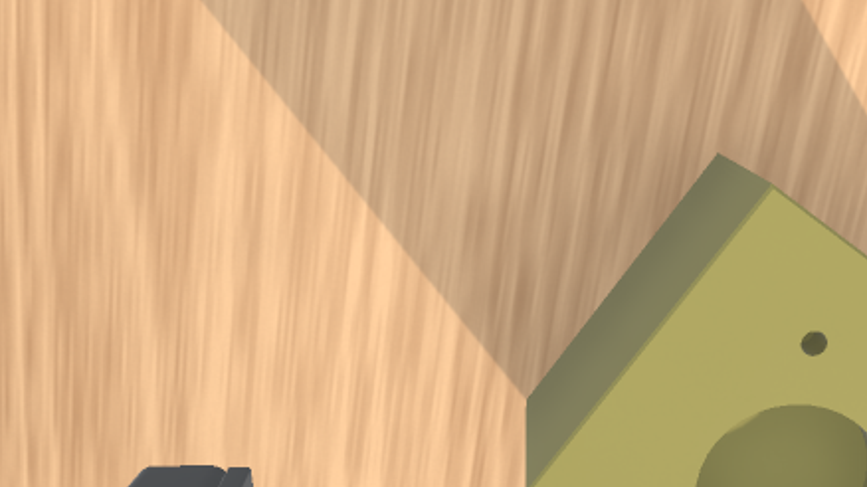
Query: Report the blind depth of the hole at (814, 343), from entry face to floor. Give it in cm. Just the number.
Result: 0.7
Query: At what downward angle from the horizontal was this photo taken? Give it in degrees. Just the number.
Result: 77
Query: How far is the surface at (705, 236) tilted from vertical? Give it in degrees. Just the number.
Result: 0
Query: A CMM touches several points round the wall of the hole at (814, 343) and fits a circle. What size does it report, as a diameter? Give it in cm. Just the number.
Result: 0.4
